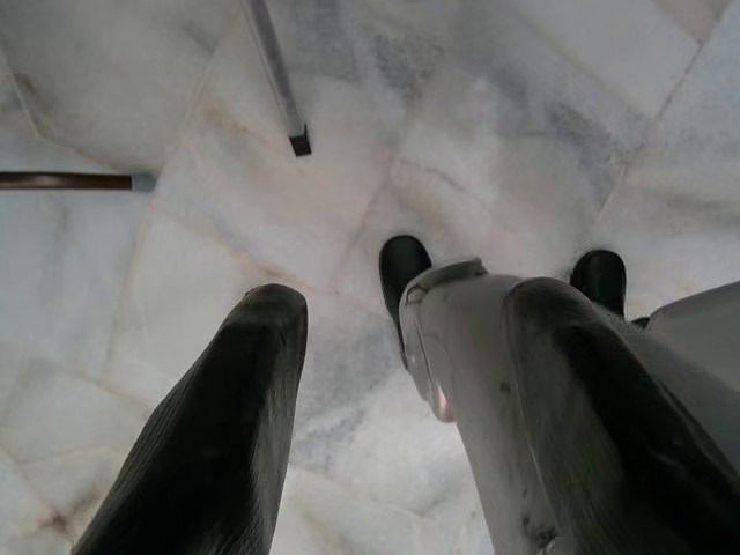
1. Distance of pixel (371, 406) from the lens, in cm?
The depth is 65.5 centimetres.
2. Distance of pixel (368, 414) from the lens, in cm?
The depth is 65.7 centimetres.
3. Distance of pixel (213, 199) from the lens, in cm?
The depth is 62.6 centimetres.
4. Distance of pixel (73, 428) from the lens, in cm?
The depth is 66.7 centimetres.
5. Distance of pixel (598, 94) from the lens, in cm?
The depth is 61.0 centimetres.
6. Distance of pixel (652, 20) from the lens, in cm?
The depth is 60.2 centimetres.
7. Calculate the distance from pixel (688, 110) to pixel (371, 406). Use cm.
Somewhere around 57.8 centimetres.
